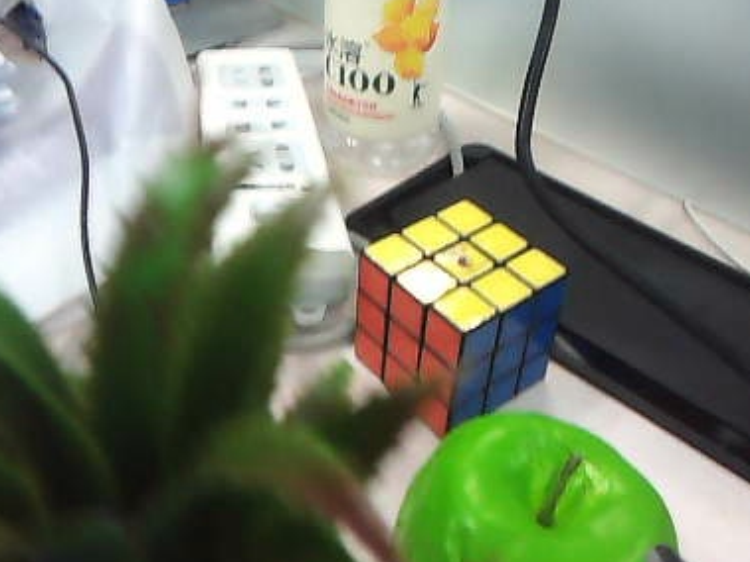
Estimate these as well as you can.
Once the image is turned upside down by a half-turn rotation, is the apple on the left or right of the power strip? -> Left
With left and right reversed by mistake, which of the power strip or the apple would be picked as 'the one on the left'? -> The apple
